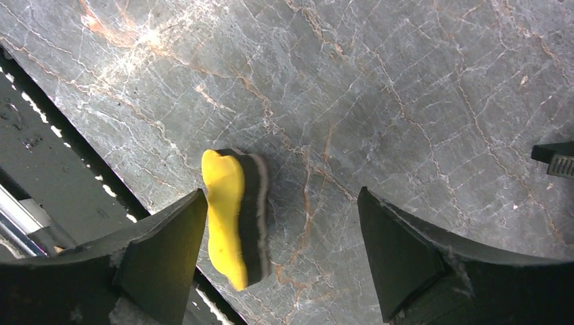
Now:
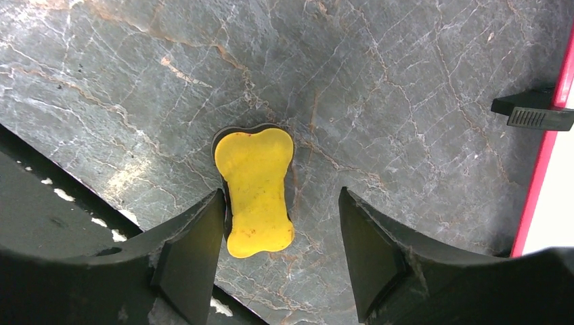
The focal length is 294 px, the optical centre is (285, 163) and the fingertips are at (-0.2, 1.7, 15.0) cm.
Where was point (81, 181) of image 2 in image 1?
[123, 181]
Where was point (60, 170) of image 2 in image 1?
[110, 170]
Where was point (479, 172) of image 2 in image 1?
[521, 226]
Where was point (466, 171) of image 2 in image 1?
[503, 222]
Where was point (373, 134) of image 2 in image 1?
[390, 169]
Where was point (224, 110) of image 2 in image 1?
[244, 133]
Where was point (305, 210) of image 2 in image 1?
[316, 238]
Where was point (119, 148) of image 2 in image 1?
[155, 157]
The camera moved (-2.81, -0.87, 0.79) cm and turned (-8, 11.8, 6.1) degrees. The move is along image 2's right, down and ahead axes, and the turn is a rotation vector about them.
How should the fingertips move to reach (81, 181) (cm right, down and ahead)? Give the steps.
Same point in image 1: (123, 181)
Lens distortion: small
Corrected for the turn = (123, 181) rotated by (8, -11.8, -6.1) degrees = (34, 163)
Parallax in x = 34 - 81 = -47 px
Pixels from centre = 34 - 285 = -251 px
Depth = (focal length * move right - pixels from centre * move ahead) / parallax = (294 * (-2.81) - (-251) * 0.79) / (-47) = (-826.14 - (-198.29)) / (-47) = -627.85 / (-47) = 13.4 cm
Right of the camera = (x - centre x) * depth / focal length = (81 - 285) * 13.4 / 294 = -9.3 cm
Down from the camera = (y - centre y) * depth / focal length = (181 - 163) * 13.4 / 294 = 0.8 cm
From the fingertips = (right, down, depth) - fingertips = (-9.3, 0.8, 13.4) - (-0.2, 1.7, 15.0) = (-9.1, -0.9, -1.6) cm
If I closed now, would that point be between the fingertips? no
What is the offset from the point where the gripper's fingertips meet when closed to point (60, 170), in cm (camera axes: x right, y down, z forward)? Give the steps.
Same point in image 1: (110, 170)
Lens distortion: small
Corrected for the turn = (110, 170) rotated by (8, -11.8, -6.1) degrees = (14, 152)
Parallax in x = 14 - 60 = -46 px
Pixels from centre = 14 - 285 = -271 px
Depth = (focal length * move right - pixels from centre * move ahead) / parallax = (294 * (-2.81) - (-271) * 0.79) / (-46) = (-826.14 - (-214.09)) / (-46) = -612.05 / (-46) = 13.3 cm
Right of the camera = (x - centre x) * depth / focal length = (60 - 285) * 13.3 / 294 = -10.2 cm
Down from the camera = (y - centre y) * depth / focal length = (170 - 163) * 13.3 / 294 = 0.3 cm
From the fingertips = (right, down, depth) - fingertips = (-10.2, 0.3, 13.3) - (-0.2, 1.7, 15.0) = (-10.0, -1.4, -1.7) cm
If I closed now, would that point be between the fingertips? no
